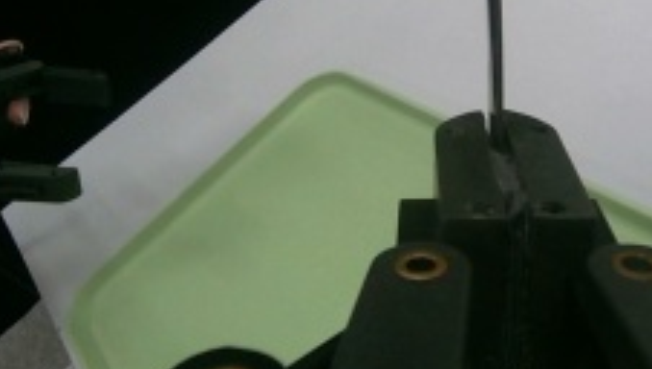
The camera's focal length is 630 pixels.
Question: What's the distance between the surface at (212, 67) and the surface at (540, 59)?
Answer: About 33.6 cm apart.

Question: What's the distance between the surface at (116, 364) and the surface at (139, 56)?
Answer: About 78.0 cm apart.

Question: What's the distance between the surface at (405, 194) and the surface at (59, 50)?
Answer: About 83.7 cm apart.

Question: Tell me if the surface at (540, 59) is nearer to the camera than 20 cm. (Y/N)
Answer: N

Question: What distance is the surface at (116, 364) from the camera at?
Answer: I'd estimate 43.6 cm.

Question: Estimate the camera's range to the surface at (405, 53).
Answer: About 49.6 cm.

